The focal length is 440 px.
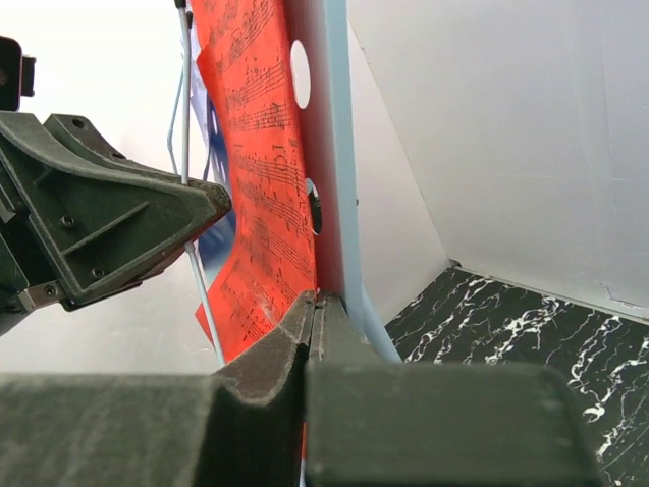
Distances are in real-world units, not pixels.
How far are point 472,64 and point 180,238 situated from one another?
0.631 m

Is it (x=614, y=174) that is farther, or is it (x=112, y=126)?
(x=112, y=126)

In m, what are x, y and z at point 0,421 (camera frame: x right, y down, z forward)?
(-0.023, 0.013, 0.032)

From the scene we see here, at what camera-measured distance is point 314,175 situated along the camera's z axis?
0.135 m

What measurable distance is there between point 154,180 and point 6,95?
11.7cm

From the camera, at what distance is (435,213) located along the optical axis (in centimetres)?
98.8

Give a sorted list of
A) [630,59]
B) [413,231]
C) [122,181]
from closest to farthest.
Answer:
1. [122,181]
2. [630,59]
3. [413,231]

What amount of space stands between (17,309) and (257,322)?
0.158 metres

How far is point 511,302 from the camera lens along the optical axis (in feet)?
2.747

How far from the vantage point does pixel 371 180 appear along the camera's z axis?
905 millimetres

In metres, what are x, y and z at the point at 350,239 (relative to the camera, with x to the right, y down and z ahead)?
(0.008, -0.001, 0.127)

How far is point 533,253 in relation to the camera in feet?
2.685

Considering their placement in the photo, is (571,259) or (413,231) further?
(413,231)

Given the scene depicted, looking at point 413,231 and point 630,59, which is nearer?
point 630,59

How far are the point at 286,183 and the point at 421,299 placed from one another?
85.7 centimetres

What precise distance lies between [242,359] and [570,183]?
718 mm

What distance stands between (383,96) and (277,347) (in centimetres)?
86.6

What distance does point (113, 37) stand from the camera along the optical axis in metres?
0.637

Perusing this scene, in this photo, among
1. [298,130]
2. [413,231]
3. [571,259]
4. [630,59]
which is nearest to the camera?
[298,130]

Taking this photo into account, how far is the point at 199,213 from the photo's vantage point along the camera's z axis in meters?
0.205

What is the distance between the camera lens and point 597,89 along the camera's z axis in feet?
1.836

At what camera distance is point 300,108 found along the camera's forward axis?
139mm

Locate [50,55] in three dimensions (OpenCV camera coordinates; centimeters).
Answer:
(-36.9, -25.3, 60.3)
